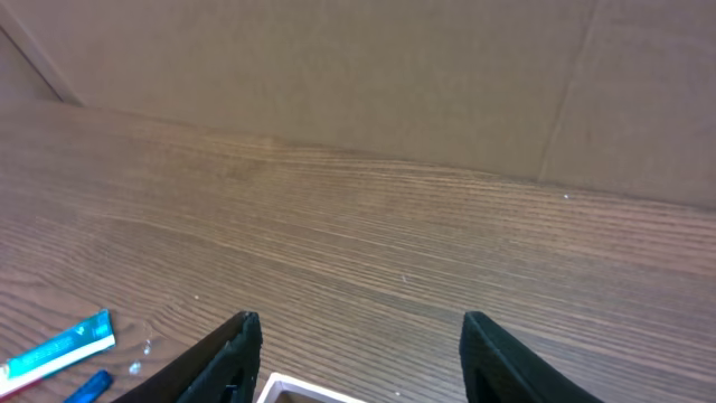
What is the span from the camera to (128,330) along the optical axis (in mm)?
285

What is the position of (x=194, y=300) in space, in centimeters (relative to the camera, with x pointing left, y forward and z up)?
(13.3, 29.9, -8.3)

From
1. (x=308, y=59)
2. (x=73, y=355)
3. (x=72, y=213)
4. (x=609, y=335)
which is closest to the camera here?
(x=609, y=335)

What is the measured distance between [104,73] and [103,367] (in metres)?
0.406

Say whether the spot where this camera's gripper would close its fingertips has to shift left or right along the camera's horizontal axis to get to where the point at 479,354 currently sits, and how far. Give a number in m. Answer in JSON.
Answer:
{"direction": "right", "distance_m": 0.028}

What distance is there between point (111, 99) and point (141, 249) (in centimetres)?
31.2

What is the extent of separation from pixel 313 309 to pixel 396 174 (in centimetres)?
16.9

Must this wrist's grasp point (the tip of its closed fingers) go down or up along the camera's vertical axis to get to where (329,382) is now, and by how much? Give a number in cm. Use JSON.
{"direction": "down", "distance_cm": 8.7}

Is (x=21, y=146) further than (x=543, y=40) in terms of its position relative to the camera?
Yes

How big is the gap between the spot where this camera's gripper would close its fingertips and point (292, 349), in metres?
0.186

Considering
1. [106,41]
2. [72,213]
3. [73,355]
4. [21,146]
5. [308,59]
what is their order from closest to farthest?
1. [73,355]
2. [308,59]
3. [72,213]
4. [106,41]
5. [21,146]

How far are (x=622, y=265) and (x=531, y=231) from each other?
0.225 ft

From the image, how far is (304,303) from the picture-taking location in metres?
0.286

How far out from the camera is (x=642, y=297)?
25.9 cm

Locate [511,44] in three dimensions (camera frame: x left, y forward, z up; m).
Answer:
(-0.118, 0.272, 0.117)

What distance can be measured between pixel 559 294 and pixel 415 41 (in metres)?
0.227

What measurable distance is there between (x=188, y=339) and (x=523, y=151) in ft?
1.065

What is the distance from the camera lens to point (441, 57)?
0.981 feet

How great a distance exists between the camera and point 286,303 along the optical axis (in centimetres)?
28.8

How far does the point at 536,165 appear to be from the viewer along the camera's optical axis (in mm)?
338

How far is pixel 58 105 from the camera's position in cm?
59.4

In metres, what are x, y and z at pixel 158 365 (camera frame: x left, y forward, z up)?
(0.143, 0.262, -0.120)

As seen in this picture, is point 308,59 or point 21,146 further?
point 21,146

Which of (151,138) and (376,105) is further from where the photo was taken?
(151,138)

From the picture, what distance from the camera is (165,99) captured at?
0.481 m

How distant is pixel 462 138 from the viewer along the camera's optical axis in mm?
349

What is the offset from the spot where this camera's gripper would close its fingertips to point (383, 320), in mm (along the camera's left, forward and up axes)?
(-21, 174, -55)
